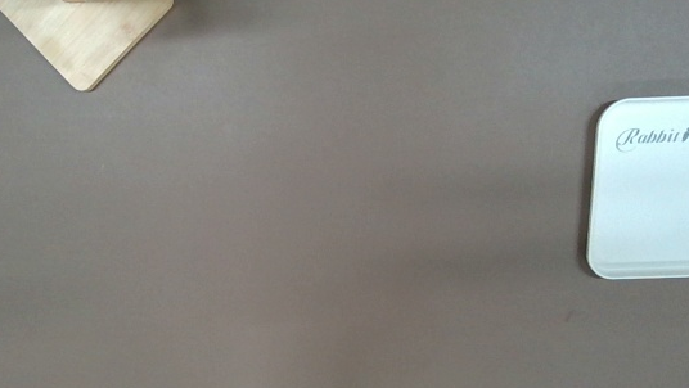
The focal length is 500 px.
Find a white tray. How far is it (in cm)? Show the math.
Position in the image: (654, 228)
Endpoints: (654, 98), (654, 276)
Span in pixels = 276 − 98 = 178 px
Real span ≈ 22.1 cm
Depth = focal length × real span / span in pixels = 500 × 22.1 / 178 = 62.1 cm
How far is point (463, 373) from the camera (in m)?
0.667
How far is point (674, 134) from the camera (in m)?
0.593
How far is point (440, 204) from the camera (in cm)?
62.0
